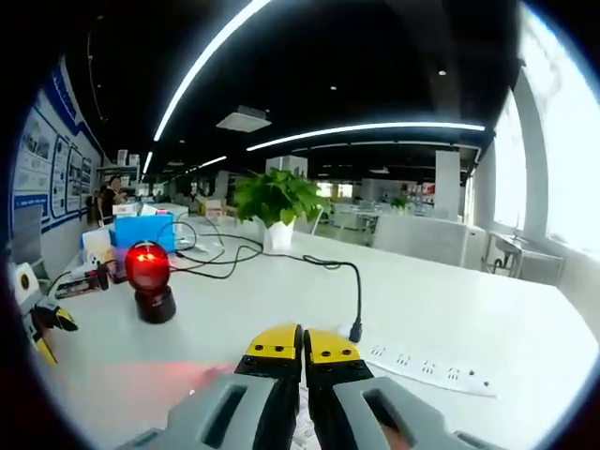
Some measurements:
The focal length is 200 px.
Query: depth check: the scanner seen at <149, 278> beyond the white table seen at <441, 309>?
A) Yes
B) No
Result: B
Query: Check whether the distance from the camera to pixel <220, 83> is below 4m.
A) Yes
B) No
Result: A
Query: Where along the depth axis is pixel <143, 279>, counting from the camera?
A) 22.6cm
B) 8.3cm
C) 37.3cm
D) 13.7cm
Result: A
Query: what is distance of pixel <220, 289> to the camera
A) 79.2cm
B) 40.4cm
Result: B
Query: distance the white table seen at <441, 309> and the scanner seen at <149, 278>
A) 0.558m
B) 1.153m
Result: A
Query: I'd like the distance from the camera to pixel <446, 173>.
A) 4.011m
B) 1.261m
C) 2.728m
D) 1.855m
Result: A
